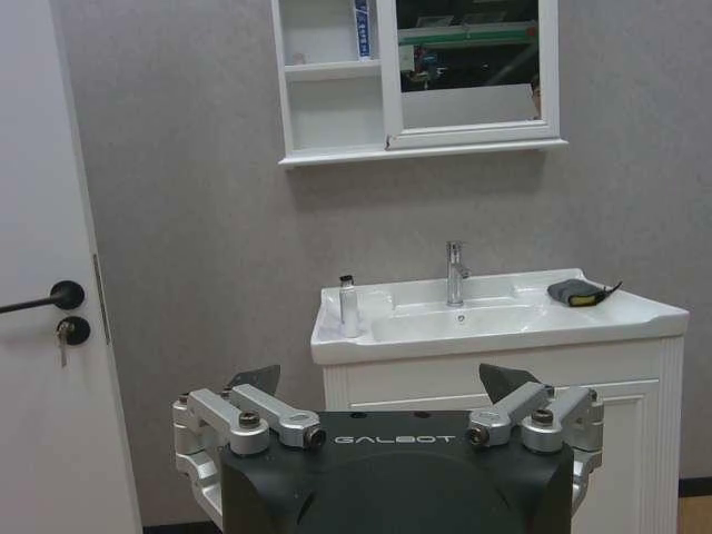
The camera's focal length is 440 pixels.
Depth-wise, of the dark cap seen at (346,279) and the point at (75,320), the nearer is the point at (75,320).
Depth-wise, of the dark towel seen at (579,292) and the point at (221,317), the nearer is the dark towel seen at (579,292).
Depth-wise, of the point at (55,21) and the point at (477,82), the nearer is the point at (55,21).
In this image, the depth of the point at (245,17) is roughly 121.9 centimetres.
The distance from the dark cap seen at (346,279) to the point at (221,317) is 52.0 centimetres.
